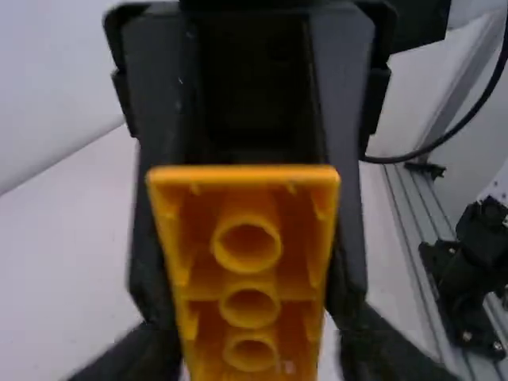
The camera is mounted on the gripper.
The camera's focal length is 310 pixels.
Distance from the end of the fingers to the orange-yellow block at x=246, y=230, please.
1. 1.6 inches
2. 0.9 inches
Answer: 1. 1.6 inches
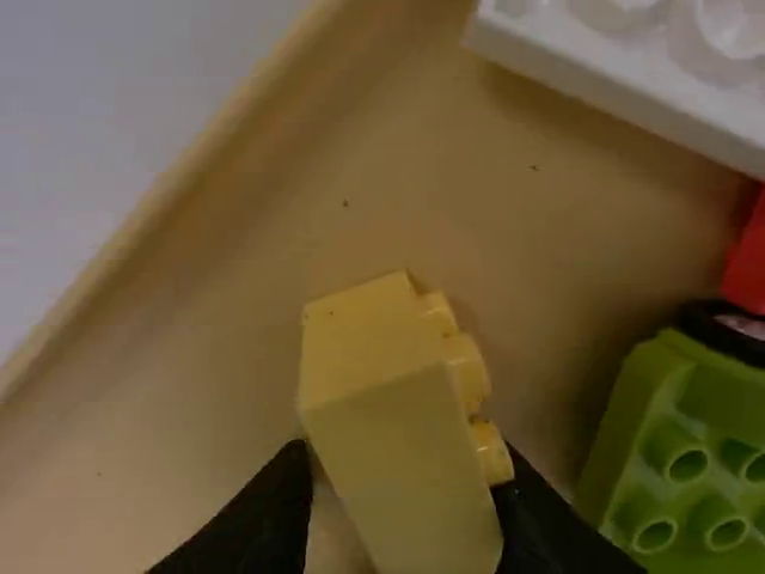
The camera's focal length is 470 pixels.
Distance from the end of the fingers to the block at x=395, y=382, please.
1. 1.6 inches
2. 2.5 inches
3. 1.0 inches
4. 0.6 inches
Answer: 1. 1.6 inches
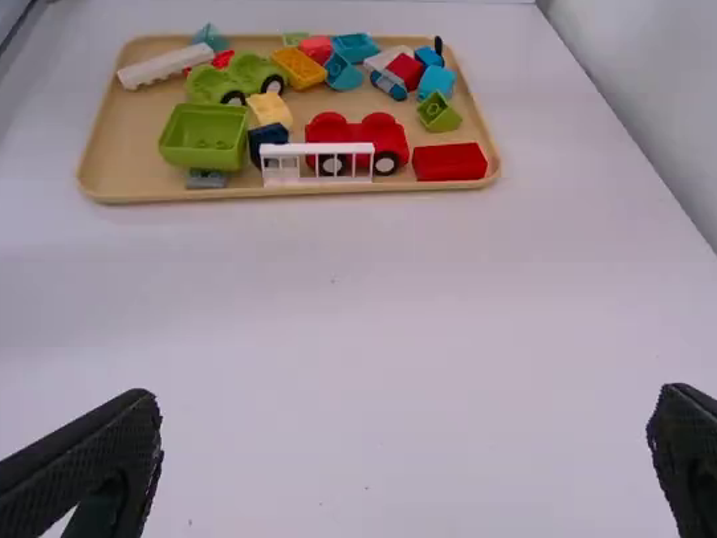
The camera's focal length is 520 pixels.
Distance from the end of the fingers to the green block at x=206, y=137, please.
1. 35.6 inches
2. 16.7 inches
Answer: 2. 16.7 inches
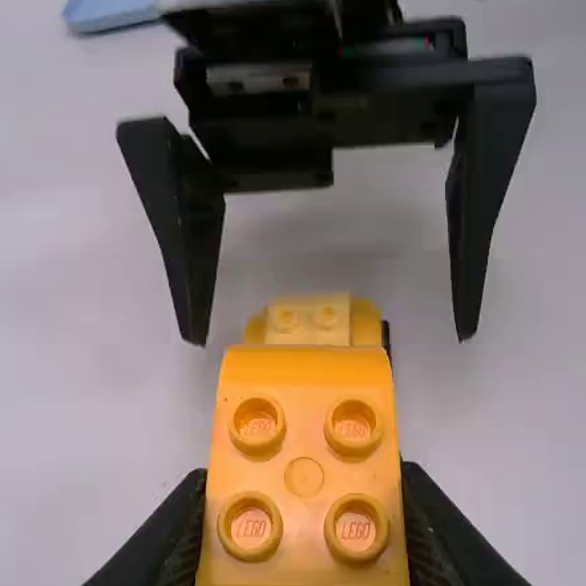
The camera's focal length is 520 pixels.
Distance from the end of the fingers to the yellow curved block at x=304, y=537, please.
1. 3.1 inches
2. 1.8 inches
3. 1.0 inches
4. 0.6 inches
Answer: 4. 0.6 inches
